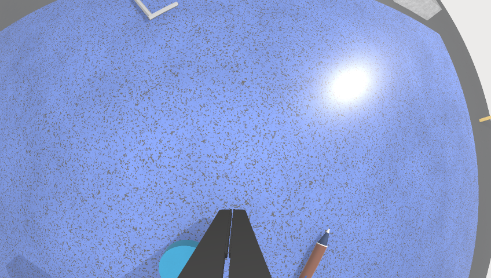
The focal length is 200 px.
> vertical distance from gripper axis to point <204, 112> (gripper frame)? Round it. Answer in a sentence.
The vertical component of point <204, 112>'s offset from the gripper axis, in the wrist image, is 2in up.
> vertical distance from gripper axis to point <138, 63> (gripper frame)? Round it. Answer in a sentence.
The vertical component of point <138, 63>'s offset from the gripper axis, in the wrist image, is 3in up.
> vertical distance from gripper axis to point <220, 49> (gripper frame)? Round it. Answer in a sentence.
The vertical component of point <220, 49>'s offset from the gripper axis, in the wrist image, is 4in up.
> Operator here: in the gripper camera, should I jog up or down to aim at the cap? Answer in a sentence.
Going by the hand-eye camera, the hand must shift toward the cap down.
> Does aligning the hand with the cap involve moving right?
no
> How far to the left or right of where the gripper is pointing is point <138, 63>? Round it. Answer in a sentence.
The side-to-side move that centers the gripper on point <138, 63> is 3in to the left.
